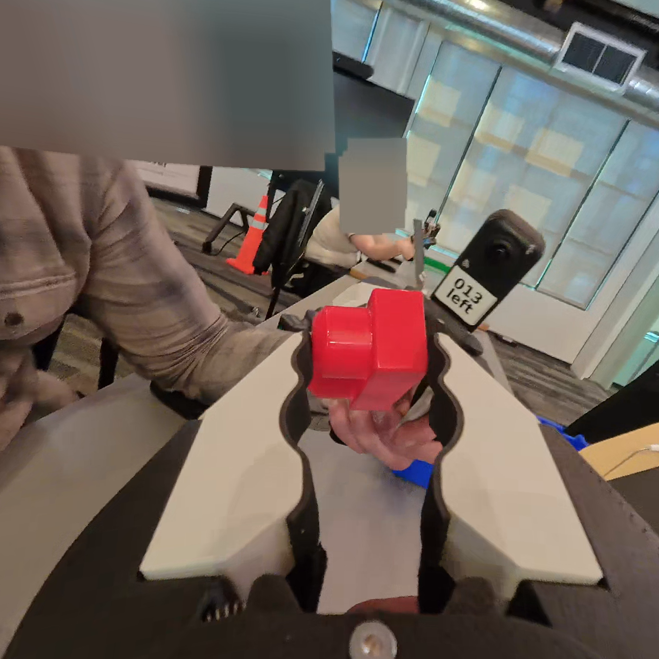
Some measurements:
[request] What's the camera depth reading for pixel (x=525, y=90)?
[A] 2139 mm
[B] 4515 mm
[reply] B
[request] Next: pixel (x=43, y=402) or the red block @ (x=368, y=347), which is closer to the camera?
[A] the red block @ (x=368, y=347)
[B] pixel (x=43, y=402)
[reply] A
[request] Estimate how far from the lens pixel (x=516, y=2) is.
[A] 8635 mm
[B] 1913 mm
[C] 4064 mm
[reply] C
[request] i need the depth for pixel (x=541, y=393)
[A] 2377 mm
[B] 3583 mm
[C] 5401 mm
[reply] B
[request] Do you think pixel (x=145, y=383) or pixel (x=456, y=326) is closer to the camera?
[A] pixel (x=145, y=383)
[B] pixel (x=456, y=326)
[reply] B
[request] Does pixel (x=269, y=538) lie beyond 100 mm of the camera?
[A] Yes
[B] No
[reply] B
